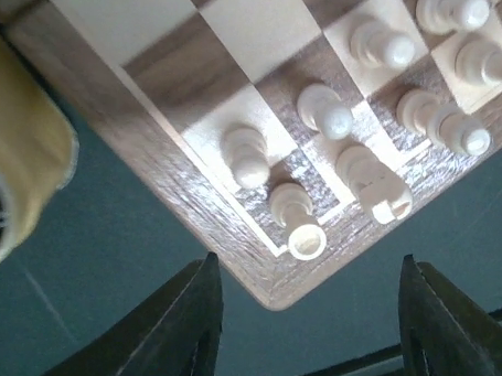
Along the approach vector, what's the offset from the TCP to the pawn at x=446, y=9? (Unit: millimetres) 77 mm
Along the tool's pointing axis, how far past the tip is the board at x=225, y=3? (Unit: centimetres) 7.3 cm
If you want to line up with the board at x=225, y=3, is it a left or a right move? left
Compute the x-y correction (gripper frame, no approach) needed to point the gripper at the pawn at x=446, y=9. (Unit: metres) 0.044 m to the right, 0.046 m up
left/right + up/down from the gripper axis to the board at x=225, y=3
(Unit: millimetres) 29 mm to the left, 48 mm up
